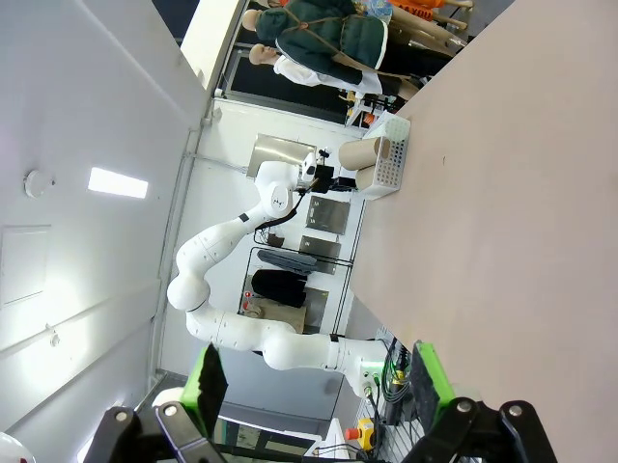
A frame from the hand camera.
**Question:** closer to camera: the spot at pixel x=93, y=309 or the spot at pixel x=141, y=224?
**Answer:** spot at pixel x=93, y=309

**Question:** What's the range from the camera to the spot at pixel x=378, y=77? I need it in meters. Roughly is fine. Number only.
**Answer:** 2.2

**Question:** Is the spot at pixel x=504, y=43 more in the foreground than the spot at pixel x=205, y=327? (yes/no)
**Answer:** yes

